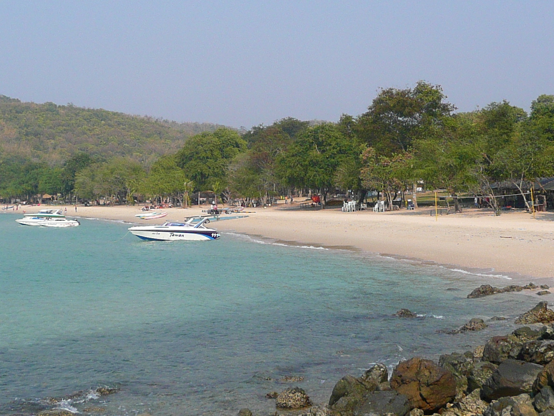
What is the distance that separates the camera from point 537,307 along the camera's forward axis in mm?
17203

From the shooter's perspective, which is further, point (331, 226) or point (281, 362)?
point (331, 226)

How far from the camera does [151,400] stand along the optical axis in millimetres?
13163

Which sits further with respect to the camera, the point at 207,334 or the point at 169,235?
the point at 169,235

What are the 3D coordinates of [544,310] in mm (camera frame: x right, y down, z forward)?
(6831, 2612, 16982)

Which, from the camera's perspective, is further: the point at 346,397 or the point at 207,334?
the point at 207,334

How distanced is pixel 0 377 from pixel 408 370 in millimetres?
9534

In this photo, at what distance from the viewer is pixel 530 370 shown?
10.6 metres

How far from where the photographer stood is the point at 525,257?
1167 inches

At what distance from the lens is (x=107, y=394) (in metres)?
13.7

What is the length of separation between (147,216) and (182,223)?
19.9 meters

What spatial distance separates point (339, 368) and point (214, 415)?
3559mm

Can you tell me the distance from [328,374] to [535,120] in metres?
62.9

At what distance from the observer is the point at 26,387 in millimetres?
14619

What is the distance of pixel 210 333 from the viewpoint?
756 inches

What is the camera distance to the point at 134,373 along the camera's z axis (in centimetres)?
1530

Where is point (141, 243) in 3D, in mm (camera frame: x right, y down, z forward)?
(-10868, 2819, 55182)

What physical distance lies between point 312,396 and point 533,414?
4770mm

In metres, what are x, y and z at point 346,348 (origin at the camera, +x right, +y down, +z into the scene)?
(1.69, 3.38, 16.36)

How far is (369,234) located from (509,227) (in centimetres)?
1060

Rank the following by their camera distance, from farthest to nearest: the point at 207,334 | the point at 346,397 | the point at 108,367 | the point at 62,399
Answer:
the point at 207,334 > the point at 108,367 > the point at 62,399 > the point at 346,397

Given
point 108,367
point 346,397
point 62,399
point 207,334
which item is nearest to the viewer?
point 346,397

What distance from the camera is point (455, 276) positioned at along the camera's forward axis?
27.7 metres
